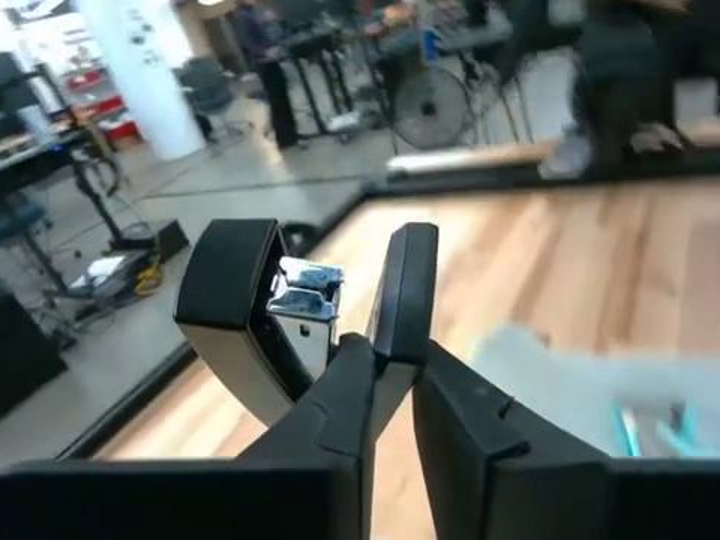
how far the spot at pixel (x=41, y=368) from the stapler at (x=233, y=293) around 267.8 centimeters
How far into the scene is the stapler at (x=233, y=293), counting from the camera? around 11.0 centimeters
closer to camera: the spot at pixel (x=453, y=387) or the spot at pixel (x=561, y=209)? the spot at pixel (x=453, y=387)
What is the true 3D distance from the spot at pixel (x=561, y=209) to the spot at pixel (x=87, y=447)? around 60.1 centimeters
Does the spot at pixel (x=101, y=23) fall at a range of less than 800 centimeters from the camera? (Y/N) Y
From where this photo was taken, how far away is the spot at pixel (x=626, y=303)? around 44.7 centimeters
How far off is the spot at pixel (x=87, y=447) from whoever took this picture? around 46.2 centimeters
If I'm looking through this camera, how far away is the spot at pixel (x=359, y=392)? around 7.7 centimeters
